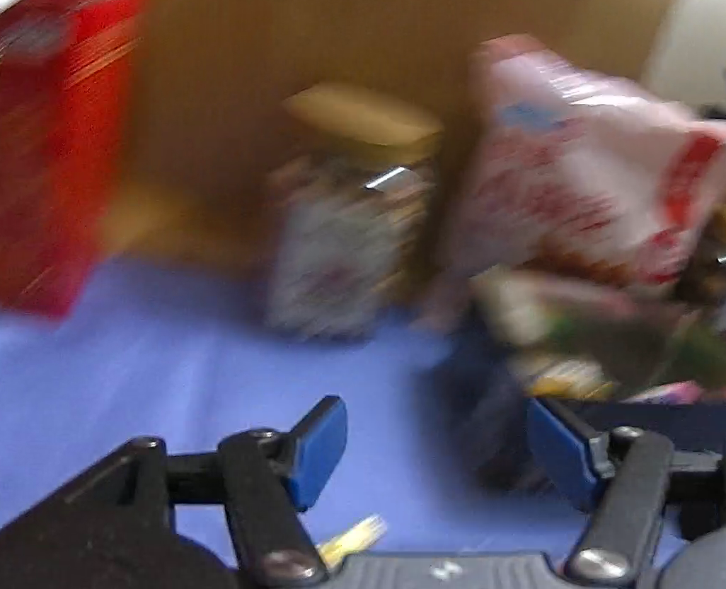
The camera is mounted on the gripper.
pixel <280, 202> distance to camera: 309 mm.
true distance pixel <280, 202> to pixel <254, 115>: 95 mm.
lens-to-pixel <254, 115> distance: 361 mm.
